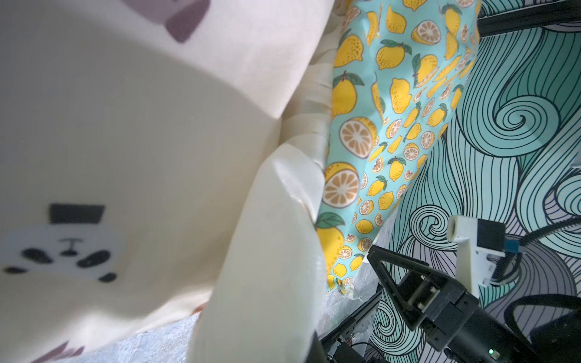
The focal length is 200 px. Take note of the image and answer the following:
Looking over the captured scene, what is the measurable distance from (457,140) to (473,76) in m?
0.154

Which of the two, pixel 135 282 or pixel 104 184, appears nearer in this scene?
pixel 104 184

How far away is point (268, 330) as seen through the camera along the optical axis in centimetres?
6.8

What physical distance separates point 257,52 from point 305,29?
0.024 meters

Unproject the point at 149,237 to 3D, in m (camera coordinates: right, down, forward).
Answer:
(-0.056, 0.020, 0.082)

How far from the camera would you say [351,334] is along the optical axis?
0.492 metres

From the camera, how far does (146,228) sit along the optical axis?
3.13 inches

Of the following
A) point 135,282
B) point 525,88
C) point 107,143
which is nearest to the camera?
point 107,143

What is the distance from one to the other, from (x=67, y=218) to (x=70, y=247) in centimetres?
1.1

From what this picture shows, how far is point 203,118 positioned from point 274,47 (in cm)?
3.8

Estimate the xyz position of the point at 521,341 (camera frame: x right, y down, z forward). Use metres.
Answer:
(0.243, 0.154, 0.209)

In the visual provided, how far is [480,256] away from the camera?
0.774 ft

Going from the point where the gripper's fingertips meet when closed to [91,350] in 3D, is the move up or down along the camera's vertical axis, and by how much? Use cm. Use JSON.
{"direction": "down", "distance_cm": 2.3}

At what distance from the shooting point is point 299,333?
64 millimetres

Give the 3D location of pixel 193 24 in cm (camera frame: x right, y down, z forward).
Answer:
(-2.8, -4.5, 6.1)

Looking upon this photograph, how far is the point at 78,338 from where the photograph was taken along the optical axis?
8.5 cm

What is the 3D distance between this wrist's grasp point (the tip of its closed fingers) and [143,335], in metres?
0.143

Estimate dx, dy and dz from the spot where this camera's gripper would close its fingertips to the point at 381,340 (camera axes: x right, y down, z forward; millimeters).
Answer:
(308, 435, 571)

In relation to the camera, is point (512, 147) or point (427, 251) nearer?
point (512, 147)

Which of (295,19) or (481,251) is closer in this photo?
(295,19)

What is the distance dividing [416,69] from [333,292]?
1.188 feet

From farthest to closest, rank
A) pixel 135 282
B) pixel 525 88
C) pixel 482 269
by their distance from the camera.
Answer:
pixel 525 88, pixel 482 269, pixel 135 282

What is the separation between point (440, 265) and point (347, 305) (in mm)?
320

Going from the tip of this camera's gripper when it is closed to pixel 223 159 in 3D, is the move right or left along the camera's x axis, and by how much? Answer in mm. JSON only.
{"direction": "left", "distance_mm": 27}

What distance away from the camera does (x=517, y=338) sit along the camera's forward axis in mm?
211

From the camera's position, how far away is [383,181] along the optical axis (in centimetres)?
24.4

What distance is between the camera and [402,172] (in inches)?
10.04
